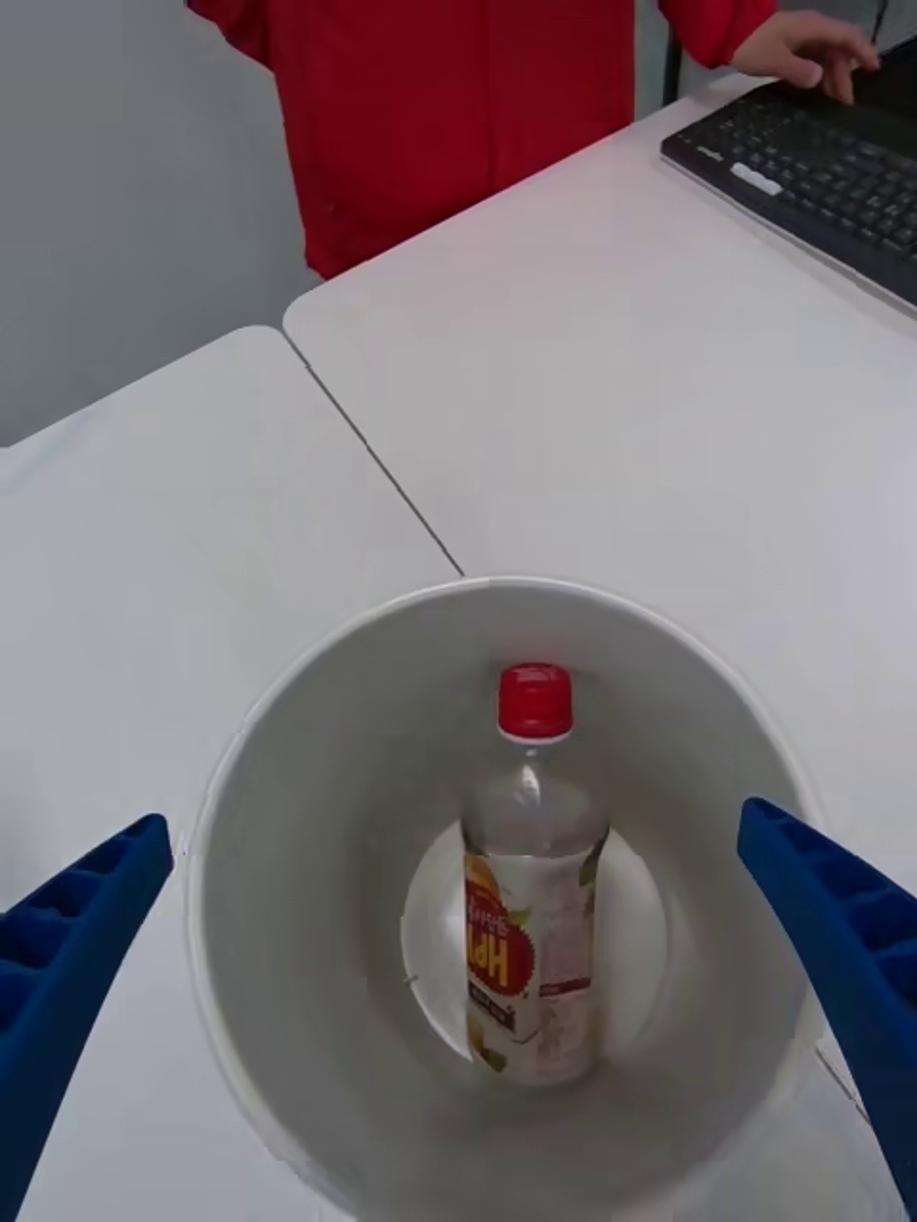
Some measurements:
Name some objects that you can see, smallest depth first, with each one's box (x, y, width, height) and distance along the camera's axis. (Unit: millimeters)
- plastic bottle: [462, 664, 147, 422], 309 mm
- white bucket: [189, 579, 631, 643], 331 mm
- black keyboard: [663, 84, 254, 222], 682 mm

